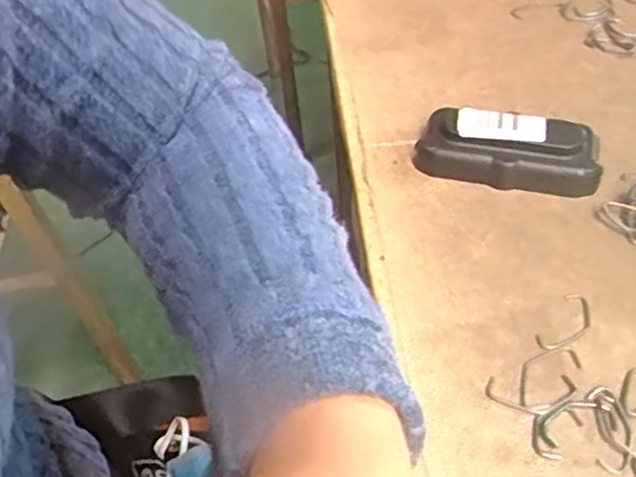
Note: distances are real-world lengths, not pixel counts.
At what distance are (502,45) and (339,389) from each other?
41.9 cm

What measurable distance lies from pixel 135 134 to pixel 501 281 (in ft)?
0.707

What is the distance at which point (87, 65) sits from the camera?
20.6 cm

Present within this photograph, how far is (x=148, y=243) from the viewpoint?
0.238 m

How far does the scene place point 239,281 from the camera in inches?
7.63

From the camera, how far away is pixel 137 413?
0.338 metres

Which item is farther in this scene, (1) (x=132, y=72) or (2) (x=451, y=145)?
(2) (x=451, y=145)

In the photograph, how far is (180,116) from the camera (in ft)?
0.802

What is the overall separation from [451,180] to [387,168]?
43mm

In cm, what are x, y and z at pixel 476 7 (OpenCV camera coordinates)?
(13.3, -19.4, 53.8)

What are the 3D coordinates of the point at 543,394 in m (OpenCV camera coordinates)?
(0.110, 0.076, 0.311)

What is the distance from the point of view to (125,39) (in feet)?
0.718

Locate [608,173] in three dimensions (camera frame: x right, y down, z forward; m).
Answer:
(0.183, -0.041, 0.404)

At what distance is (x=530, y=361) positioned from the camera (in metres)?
0.322

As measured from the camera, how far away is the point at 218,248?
0.673 feet

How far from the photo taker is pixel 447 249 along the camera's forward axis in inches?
14.63

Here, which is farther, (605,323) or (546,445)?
(605,323)

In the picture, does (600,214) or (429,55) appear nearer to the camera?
(600,214)

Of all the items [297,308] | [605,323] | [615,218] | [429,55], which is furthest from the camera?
[429,55]

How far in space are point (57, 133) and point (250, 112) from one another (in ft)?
0.235

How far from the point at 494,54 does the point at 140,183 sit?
1.116ft

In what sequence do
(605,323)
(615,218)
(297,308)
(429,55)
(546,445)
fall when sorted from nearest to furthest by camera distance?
(297,308) < (546,445) < (605,323) < (615,218) < (429,55)

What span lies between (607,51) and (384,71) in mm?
170
